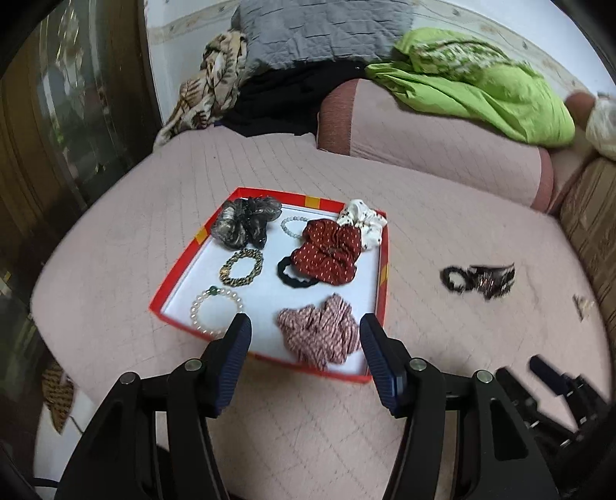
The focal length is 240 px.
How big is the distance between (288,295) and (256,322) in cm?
5.1

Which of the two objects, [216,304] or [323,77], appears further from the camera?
[323,77]

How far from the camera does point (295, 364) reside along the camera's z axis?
0.211 meters

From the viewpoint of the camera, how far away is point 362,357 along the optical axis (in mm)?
233

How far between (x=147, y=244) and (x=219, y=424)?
31.8cm

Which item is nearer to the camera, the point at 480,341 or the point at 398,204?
the point at 480,341

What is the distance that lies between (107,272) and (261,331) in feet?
1.002

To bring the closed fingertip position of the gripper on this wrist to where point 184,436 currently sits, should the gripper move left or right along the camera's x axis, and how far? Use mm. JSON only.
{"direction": "left", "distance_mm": 31}

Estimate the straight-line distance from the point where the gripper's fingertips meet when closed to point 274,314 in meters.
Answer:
0.146

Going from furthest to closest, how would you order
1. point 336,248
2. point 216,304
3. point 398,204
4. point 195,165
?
1. point 195,165
2. point 398,204
3. point 336,248
4. point 216,304

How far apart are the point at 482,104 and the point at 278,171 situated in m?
0.587

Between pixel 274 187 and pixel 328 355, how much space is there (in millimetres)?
354

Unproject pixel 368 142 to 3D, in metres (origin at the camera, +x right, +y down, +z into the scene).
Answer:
(0.167, -0.311, 0.570)

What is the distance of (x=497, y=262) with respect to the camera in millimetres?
336

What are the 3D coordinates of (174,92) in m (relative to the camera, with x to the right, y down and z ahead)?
(-0.679, -0.844, 0.853)

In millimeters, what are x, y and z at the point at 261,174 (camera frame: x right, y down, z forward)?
(-99, -182, 494)

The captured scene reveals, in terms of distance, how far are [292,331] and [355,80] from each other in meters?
0.703

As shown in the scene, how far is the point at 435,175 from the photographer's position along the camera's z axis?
564 mm

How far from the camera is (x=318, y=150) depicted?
0.607m

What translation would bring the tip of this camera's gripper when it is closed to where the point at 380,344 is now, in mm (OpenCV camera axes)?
(30, 0, -44)

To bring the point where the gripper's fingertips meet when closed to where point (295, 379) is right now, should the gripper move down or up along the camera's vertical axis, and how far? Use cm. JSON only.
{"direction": "down", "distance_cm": 9.1}

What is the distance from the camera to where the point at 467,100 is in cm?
40.9

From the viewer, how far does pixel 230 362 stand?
0.264 feet

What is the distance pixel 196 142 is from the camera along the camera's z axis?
63.0 cm

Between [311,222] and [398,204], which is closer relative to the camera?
[311,222]

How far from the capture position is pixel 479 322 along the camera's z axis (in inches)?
10.36

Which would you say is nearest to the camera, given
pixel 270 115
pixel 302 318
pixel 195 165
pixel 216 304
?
pixel 302 318
